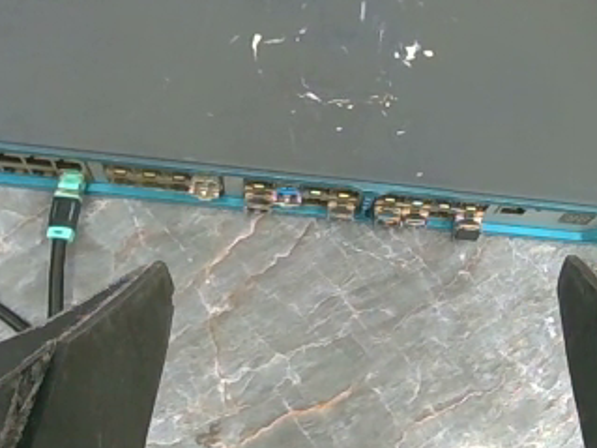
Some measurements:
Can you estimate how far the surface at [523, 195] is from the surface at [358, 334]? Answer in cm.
About 10.8 centimetres, straight-line.

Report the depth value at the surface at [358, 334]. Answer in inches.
14.6 inches or so.

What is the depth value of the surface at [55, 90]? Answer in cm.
36.1 centimetres from the camera.

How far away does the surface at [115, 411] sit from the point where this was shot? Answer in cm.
12.1 centimetres.

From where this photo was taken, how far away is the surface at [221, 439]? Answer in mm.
351 millimetres or so.

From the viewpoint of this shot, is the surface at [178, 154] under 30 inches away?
Yep.

